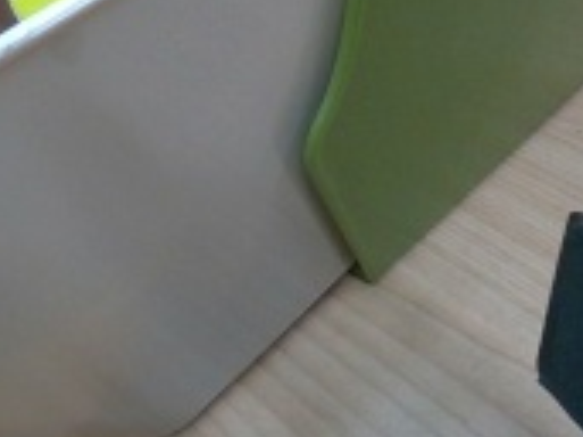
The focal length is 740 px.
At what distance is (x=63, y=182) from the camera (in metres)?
0.085

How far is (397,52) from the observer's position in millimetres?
137

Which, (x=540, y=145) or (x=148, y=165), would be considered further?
(x=540, y=145)

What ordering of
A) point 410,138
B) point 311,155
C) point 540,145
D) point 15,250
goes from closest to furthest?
point 15,250 → point 311,155 → point 410,138 → point 540,145

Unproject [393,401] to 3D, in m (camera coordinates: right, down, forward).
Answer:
(0.022, 0.041, 0.173)

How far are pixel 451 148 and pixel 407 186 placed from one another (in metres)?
0.019

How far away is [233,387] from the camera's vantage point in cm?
17.4

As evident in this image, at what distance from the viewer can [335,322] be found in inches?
7.36

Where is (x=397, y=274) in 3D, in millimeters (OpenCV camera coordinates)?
(26, 14, 197)

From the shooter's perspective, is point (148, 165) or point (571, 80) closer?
point (148, 165)

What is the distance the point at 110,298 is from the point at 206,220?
20 mm

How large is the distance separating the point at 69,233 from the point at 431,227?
131 millimetres

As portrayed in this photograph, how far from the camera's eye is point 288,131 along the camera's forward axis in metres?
0.126

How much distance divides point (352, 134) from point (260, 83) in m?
0.039

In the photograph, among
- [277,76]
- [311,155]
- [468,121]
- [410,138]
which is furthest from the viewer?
[468,121]

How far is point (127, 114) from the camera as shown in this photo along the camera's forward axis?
8.7 cm

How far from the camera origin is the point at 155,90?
0.290 ft

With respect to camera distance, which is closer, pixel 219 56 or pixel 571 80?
pixel 219 56

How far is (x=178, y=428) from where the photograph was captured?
0.538ft

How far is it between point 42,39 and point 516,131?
6.67 inches

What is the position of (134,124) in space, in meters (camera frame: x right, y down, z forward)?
(-0.019, -0.011, 0.089)

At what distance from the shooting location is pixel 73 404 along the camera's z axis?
0.117 meters
